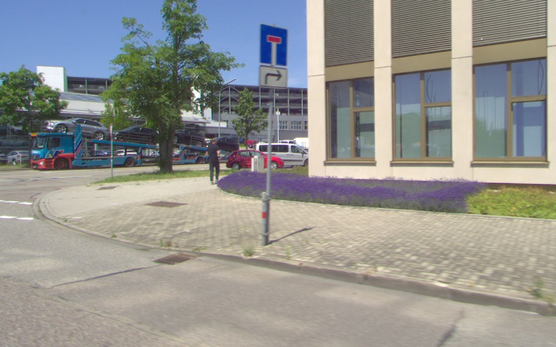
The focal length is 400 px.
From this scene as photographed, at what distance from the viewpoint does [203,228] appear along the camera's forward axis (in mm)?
8749

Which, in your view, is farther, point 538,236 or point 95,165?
point 95,165

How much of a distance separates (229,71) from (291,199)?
15.9 m

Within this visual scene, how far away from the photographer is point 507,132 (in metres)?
12.0

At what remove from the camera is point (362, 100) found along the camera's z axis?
49.0 ft

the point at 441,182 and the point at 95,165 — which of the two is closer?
the point at 441,182

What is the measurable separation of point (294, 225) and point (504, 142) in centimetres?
789

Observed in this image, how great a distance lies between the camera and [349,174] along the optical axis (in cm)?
1481

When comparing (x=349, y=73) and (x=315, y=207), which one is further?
(x=349, y=73)

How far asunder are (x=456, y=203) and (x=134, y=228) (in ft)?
23.4

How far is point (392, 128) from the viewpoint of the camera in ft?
45.0

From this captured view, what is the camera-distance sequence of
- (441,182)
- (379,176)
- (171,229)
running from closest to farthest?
(171,229) → (441,182) → (379,176)

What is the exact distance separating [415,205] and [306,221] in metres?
2.68

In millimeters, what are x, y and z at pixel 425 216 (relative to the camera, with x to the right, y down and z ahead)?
(3297, 931, 8700)

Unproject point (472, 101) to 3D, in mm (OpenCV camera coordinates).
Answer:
(6154, -2196, 12091)

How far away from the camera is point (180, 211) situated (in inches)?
421

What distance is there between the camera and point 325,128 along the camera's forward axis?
15.3 meters

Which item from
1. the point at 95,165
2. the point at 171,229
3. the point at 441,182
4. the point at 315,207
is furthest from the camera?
the point at 95,165

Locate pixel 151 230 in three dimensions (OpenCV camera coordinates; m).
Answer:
(-2.63, 1.15, 8.78)

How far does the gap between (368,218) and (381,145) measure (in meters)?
5.83

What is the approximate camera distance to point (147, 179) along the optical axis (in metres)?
21.1

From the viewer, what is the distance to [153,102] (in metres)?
22.0

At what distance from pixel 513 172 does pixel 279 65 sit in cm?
887
